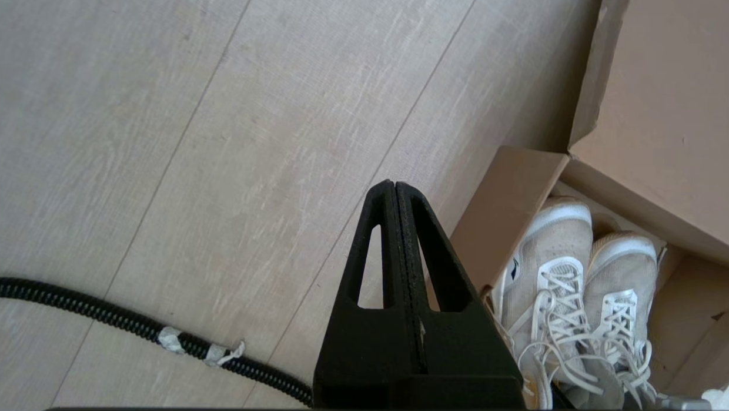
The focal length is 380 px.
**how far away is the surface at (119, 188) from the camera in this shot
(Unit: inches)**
15.9 in.

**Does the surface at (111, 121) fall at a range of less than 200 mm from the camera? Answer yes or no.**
No.

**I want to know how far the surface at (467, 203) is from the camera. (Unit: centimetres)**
47.0 cm.

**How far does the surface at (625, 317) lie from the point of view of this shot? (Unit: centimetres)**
45.5 cm.

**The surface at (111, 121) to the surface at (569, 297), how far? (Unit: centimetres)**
52.8 cm.

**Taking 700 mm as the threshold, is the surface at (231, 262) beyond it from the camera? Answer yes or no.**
No.

